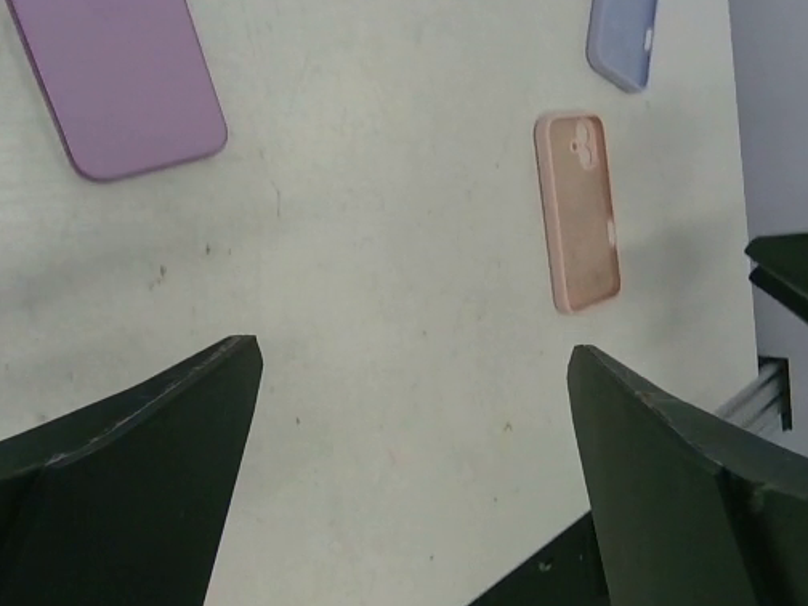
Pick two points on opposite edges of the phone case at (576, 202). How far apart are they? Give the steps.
True size ≈ 15.4 cm
Edges: (567, 113), (588, 307)
Size in pixels = √((588 − 567)² + (307 − 113)²) = 195 px
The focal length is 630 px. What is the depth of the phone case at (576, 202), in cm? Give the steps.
Distance = focal length × true size / size in pixels = 630 × 15.4 / 195 = 49.8 cm
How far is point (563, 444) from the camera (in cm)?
49.4
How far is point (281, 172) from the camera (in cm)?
33.0
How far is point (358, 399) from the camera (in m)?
0.366
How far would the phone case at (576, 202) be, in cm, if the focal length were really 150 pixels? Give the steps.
Distance = focal length × true size / size in pixels = 150 × 15.4 / 195 = 11.8 cm
